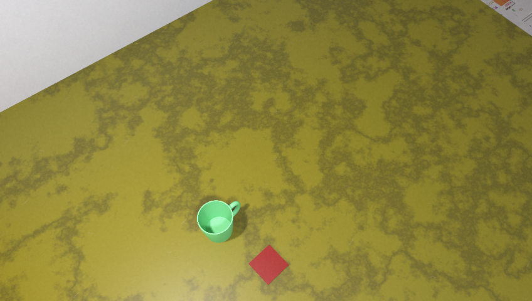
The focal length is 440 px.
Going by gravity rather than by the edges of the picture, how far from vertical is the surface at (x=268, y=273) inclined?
90 degrees
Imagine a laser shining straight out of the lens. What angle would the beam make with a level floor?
61 degrees
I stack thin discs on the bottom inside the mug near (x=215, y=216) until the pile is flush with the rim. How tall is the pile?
7.4 centimetres
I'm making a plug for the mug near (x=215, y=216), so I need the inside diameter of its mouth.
7.0 centimetres
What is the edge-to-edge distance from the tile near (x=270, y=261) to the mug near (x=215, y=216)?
7.0 centimetres
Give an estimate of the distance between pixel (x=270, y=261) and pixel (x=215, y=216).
15.6 centimetres
